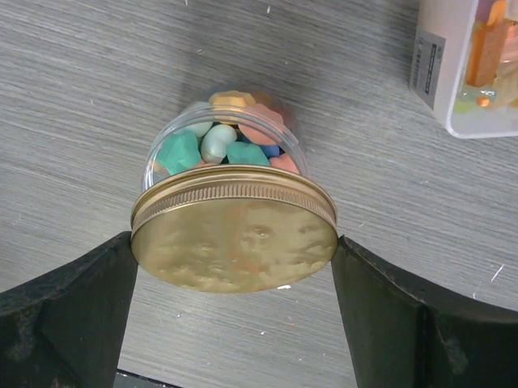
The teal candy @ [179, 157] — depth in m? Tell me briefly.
Maybe 0.169 m.
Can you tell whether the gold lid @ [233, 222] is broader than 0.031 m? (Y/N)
Y
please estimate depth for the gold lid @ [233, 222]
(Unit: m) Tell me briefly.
About 0.124 m from the camera.
